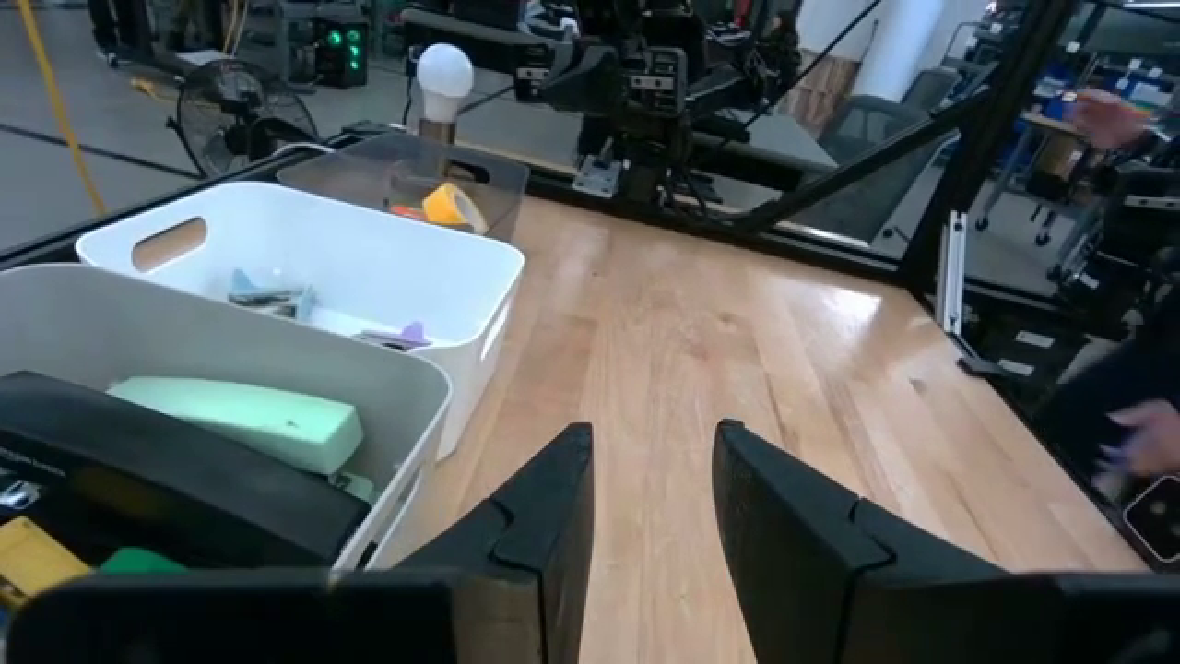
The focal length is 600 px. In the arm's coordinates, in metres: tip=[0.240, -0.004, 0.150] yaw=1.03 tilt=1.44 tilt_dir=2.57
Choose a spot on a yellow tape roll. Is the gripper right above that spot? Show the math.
Yellow tape roll: at (448, 205)
Where the gripper would land: below the image
Offset right in the image: about -0.115 m
Offset up in the image: about 0.408 m
Image right, in the arm's axes = (cos(yaw), sin(yaw)) = (cos(1.03), sin(1.03)) = (0.515, 0.857)
Image up, in the arm's axes = (-sin(yaw), cos(yaw)) = (-0.857, 0.515)
Move = offset right * image right + offset up * image up = -0.115 * (0.515, 0.857) + 0.408 * (-0.857, 0.515) = (-0.409, 0.112) m
Target = tip + move = (0.240, -0.004) + (-0.409, 0.112) = (-0.169, 0.108) m
Distance to move = sqrt((-0.409)^2 + 0.112^2) = 0.424 m
Lined up (within 0.02 m)? 0.424 >= 0.02, so no
